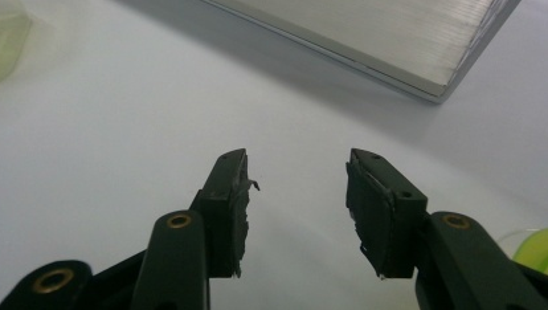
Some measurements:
What depth would a depth sensor at the camera report for point (282, 97)? Round it. Spell it out.
Answer: Twenty centimetres.
How far back from the lens is point (540, 57)? Round it. Spell it out.
Answer: Twenty-one centimetres.
What distance is point (324, 16) from the camera at? Round it. Spell it out.
Answer: Twenty-one centimetres.
For the log: distance between point (324, 16) and point (540, 57)? Round it. Spell it out.
Answer: Sixteen centimetres.
How far would I have to move to get from point (507, 180) to point (107, 86) in a straight line? Round it. Spell it out.
Answer: Twenty-seven centimetres.
quick q: point (507, 180) under 10 centimetres from the cam? True or false?
Answer: False.
How far away from the viewer does point (27, 168) sit? Round it. Spell it out.
Answer: Eighteen centimetres.
